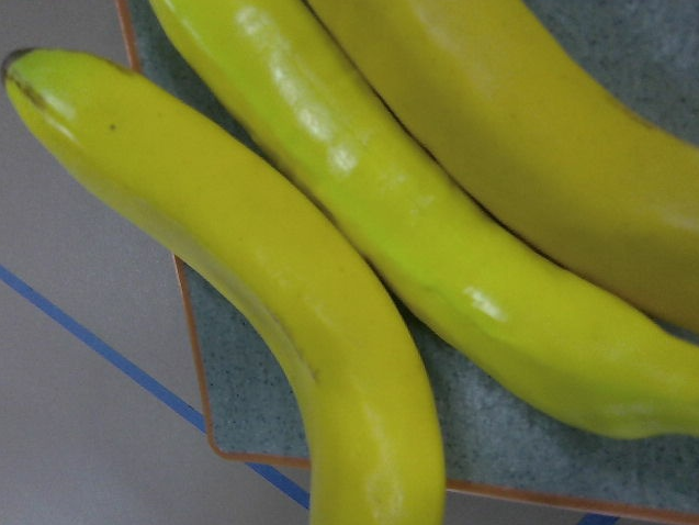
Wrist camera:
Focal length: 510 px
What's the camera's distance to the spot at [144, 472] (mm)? 314 mm.
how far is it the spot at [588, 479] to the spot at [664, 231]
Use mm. 80 mm.
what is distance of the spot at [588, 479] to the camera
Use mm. 145 mm.
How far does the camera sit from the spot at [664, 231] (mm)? 104 mm.
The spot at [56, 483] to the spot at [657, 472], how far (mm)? 380 mm.
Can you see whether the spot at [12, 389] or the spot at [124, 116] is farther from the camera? The spot at [12, 389].
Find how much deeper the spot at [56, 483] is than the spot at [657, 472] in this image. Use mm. 222 mm.
